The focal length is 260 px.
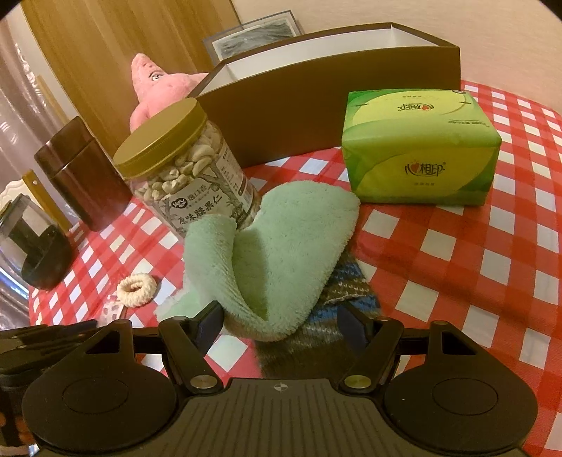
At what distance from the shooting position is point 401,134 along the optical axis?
170 mm

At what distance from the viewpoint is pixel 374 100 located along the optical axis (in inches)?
7.95

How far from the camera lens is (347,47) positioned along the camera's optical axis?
0.382m

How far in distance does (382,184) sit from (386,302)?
100mm

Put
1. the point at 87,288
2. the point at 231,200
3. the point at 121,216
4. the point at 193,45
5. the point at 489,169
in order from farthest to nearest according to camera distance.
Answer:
1. the point at 193,45
2. the point at 121,216
3. the point at 87,288
4. the point at 231,200
5. the point at 489,169

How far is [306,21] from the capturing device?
0.465 metres

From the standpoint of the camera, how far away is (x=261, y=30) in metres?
0.461

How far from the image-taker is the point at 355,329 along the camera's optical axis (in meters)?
0.103

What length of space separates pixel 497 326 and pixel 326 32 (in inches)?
20.08

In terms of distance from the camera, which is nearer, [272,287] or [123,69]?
[272,287]

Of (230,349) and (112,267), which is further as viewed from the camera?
(112,267)

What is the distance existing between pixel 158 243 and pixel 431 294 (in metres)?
0.306

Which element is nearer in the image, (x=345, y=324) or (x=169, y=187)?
(x=345, y=324)

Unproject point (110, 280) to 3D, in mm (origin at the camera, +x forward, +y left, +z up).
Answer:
(297, 227, -50)

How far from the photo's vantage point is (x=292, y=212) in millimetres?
220

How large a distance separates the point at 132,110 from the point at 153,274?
43.2cm

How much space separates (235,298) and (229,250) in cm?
3.7

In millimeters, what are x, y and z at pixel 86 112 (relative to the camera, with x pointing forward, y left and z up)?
(394, 411, 278)

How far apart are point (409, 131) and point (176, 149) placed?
0.176 meters

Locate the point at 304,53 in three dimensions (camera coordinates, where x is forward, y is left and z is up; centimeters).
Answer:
(40.1, -4.7, 36.0)

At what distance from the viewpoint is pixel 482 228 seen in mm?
183

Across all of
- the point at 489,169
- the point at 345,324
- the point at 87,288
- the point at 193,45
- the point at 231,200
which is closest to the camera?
the point at 345,324

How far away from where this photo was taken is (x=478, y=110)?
0.153 metres
